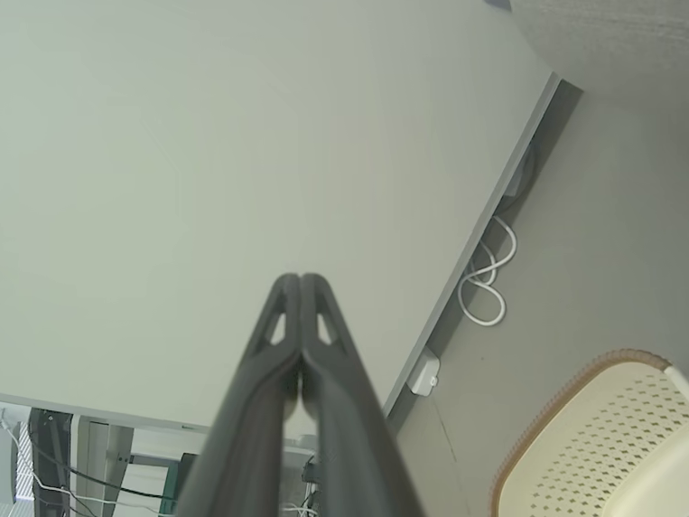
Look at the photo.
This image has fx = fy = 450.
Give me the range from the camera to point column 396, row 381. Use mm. 980 mm
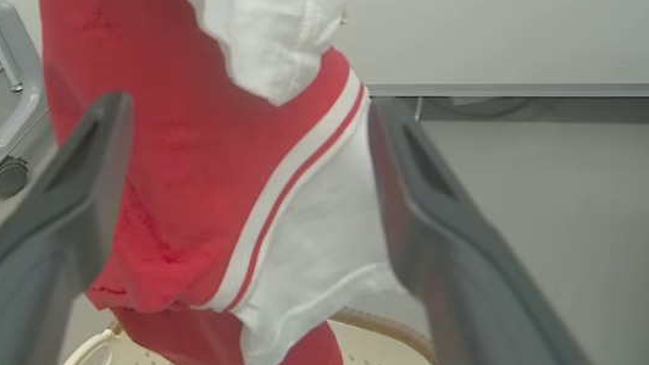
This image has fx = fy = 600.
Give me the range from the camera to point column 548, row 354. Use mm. 71 mm
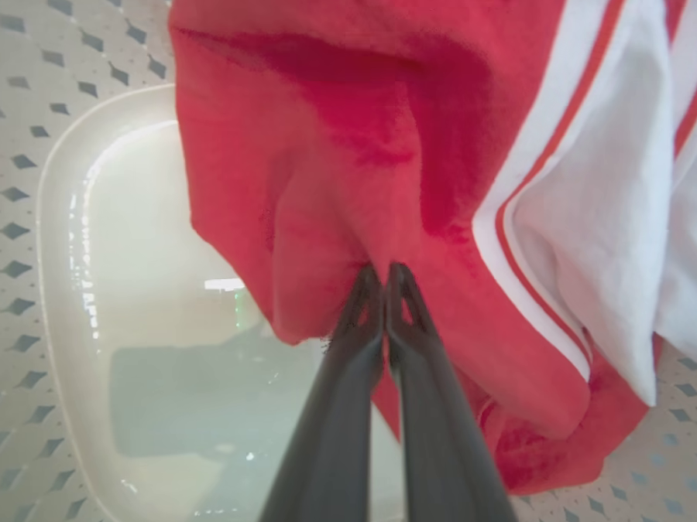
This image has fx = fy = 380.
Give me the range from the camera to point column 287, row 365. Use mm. 173 mm
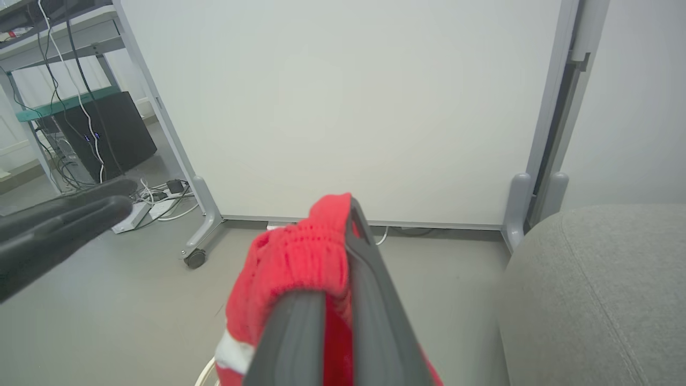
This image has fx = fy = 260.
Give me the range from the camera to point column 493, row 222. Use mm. 721 mm
